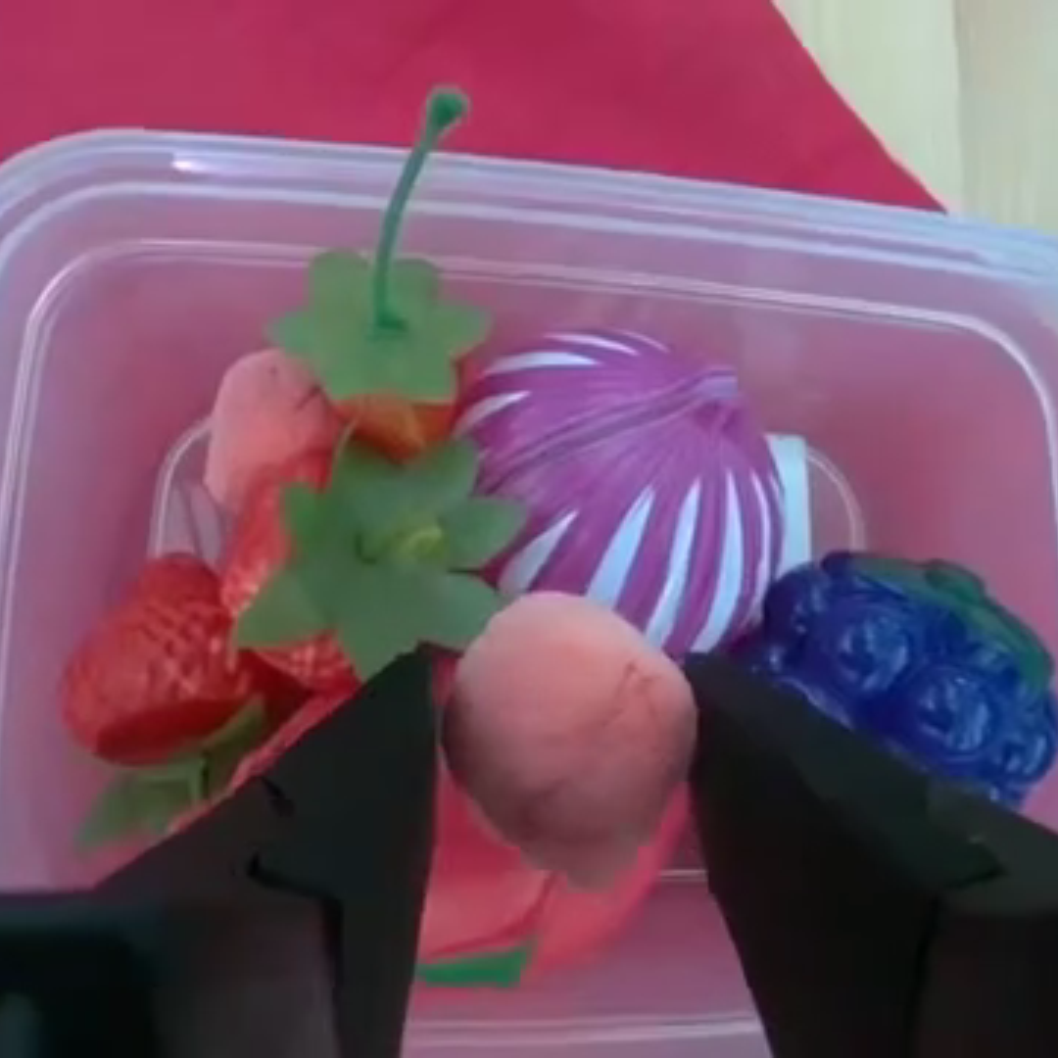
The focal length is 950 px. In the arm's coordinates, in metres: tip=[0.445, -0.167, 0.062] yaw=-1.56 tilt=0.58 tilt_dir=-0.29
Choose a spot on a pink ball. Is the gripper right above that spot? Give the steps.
Pink ball: pixel (568, 739)
Spot straight below the gripper: (568, 703)
Gap right in the picture ≈ -0.005 m
Gap up in the picture ≈ -0.004 m
Picture right, in the arm's axes = (cos(yaw), sin(yaw)) = (cos(-1.56), sin(-1.56)) = (0.011, -1.000)
Picture up, in the arm's axes = (-sin(yaw), cos(yaw)) = (1.000, 0.011)
Move = gap right * picture right + gap up * picture up = -0.005 * (0.011, -1.000) + (-0.004) * (1.000, 0.011) = (-0.004, 0.005) m
Goal = tip + move = (0.445, -0.167) + (-0.004, 0.005) = (0.441, -0.162) m
Length of the move = sqrt((-0.004)^2 + 0.005^2) = 0.006 m
Lined up (within 0.02 m)? 0.006 < 0.02, so yes
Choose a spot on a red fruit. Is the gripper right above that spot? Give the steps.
Red fruit: pixel (157, 677)
Spot straight below the gripper: (568, 703)
Gap right in the picture ≈ -0.050 m
Gap up in the picture ≈ 0.005 m
Picture right, in the arm's axes = (cos(yaw), sin(yaw)) = (cos(-1.56), sin(-1.56)) = (0.011, -1.000)
Picture up, in the arm's axes = (-sin(yaw), cos(yaw)) = (1.000, 0.011)
Move = gap right * picture right + gap up * picture up = -0.050 * (0.011, -1.000) + 0.005 * (1.000, 0.011) = (0.004, 0.050) m
Goal = tip + move = (0.445, -0.167) + (0.004, 0.050) = (0.449, -0.117) m
Length of the move = sqrt(0.004^2 + 0.050^2) = 0.050 m
Lined up (within 0.02 m)? 0.050 >= 0.02, so no
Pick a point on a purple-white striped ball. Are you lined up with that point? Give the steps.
Purple-white striped ball: pixel (612, 430)
Spot straight below the gripper: (568, 703)
Gap right in the picture ≈ 0.010 m
Gap up in the picture ≈ 0.038 m
Picture right, in the arm's axes = (cos(yaw), sin(yaw)) = (cos(-1.56), sin(-1.56)) = (0.011, -1.000)
Picture up, in the arm's axes = (-sin(yaw), cos(yaw)) = (1.000, 0.011)
Move = gap right * picture right + gap up * picture up = 0.010 * (0.011, -1.000) + 0.038 * (1.000, 0.011) = (0.038, -0.010) m
Goal = tip + move = (0.445, -0.167) + (0.038, -0.010) = (0.483, -0.177) m
Length of the move = sqrt(0.038^2 + (-0.010)^2) = 0.039 m
Lined up (within 0.02 m)? 0.039 >= 0.02, so no
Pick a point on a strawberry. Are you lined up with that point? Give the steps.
Strawberry: pixel (312, 662)
Spot straight below the gripper: (568, 703)
Gap right in the picture ≈ -0.029 m
Gap up in the picture ≈ 0.005 m
Picture right, in the arm's axes = (cos(yaw), sin(yaw)) = (cos(-1.56), sin(-1.56)) = (0.011, -1.000)
Picture up, in the arm's axes = (-sin(yaw), cos(yaw)) = (1.000, 0.011)
Move = gap right * picture right + gap up * picture up = -0.029 * (0.011, -1.000) + 0.005 * (1.000, 0.011) = (0.005, 0.029) m
Goal = tip + move = (0.445, -0.167) + (0.005, 0.029) = (0.450, -0.138) m
Length of the move = sqrt(0.005^2 + 0.029^2) = 0.029 m
Lined up (within 0.02 m)? 0.029 >= 0.02, so no
